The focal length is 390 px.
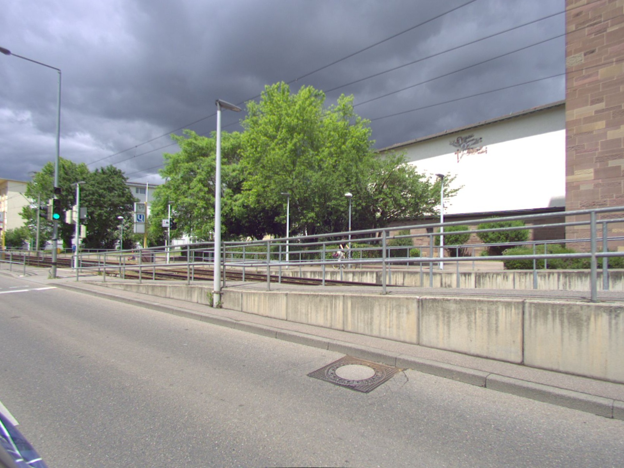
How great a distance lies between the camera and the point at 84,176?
5596 centimetres

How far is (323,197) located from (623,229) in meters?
14.2

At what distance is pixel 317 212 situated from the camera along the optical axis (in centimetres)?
2637

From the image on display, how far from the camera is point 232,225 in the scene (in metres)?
33.6

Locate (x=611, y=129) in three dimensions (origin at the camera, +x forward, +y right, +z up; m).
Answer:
(17.23, 13.23, 4.50)

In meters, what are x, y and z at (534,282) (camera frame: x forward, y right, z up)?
(12.00, 6.85, -1.45)

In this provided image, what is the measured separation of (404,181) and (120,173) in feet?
151

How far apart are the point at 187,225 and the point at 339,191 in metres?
12.9

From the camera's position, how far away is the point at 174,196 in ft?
98.1

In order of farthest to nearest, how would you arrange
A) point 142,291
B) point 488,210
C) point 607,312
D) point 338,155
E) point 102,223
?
point 102,223 → point 488,210 → point 338,155 → point 142,291 → point 607,312

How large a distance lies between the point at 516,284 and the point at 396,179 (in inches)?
477

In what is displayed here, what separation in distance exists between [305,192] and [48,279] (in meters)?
13.5

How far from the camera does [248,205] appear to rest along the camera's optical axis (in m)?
27.4

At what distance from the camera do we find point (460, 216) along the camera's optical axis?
36.6m

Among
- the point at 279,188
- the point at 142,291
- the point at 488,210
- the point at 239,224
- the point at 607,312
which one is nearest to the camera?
the point at 607,312

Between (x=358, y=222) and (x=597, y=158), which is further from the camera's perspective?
(x=358, y=222)

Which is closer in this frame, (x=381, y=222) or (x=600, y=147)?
(x=600, y=147)

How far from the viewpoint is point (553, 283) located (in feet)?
38.3

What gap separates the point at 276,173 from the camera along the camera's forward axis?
24175 millimetres

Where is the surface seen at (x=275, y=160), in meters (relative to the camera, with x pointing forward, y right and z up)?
(26.07, -2.48, 4.77)

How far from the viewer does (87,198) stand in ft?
165

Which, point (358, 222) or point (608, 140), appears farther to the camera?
point (358, 222)

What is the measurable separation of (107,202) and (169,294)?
46699mm
